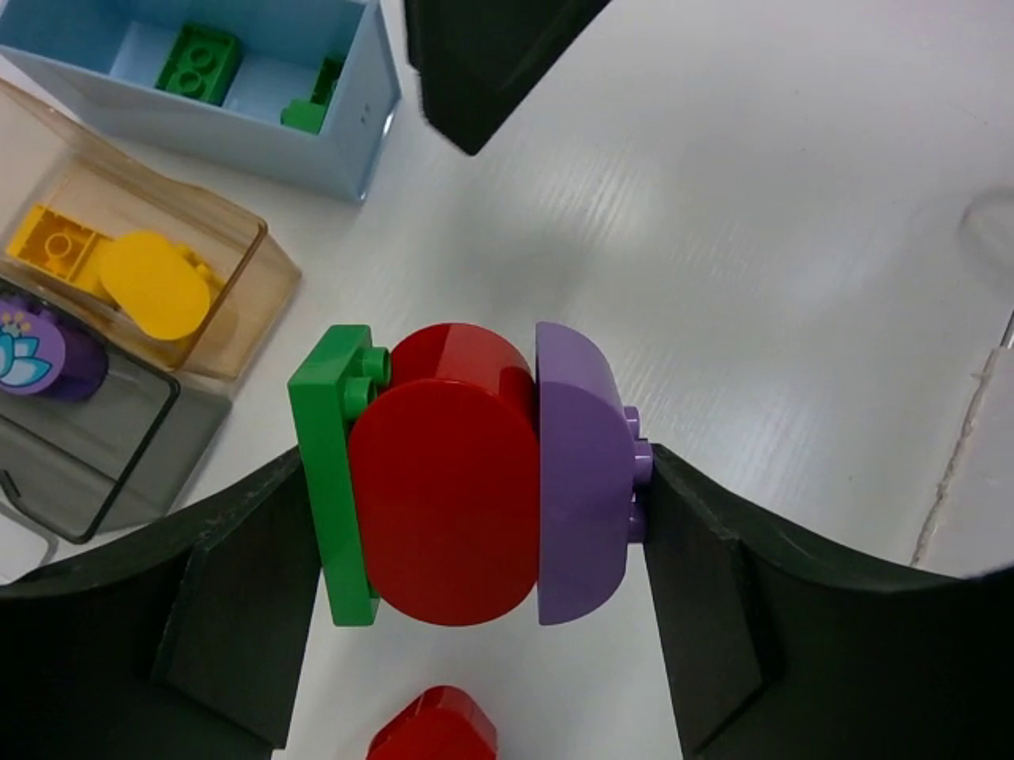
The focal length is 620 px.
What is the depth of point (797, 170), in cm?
35.6
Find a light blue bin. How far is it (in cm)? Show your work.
Position in the image: (376, 95)
Opposite edges: (60, 102), (396, 102)
Apparent size = 396 - 60 = 336 px
Real size ~ 17.5 cm
Distance from the camera = focal length * real size / apparent size = 620 * 17.5 / 336 = 32.3 cm
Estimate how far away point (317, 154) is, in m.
0.294
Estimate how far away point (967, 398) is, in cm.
33.7
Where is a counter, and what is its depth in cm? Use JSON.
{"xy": [792, 238], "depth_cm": 35.0}
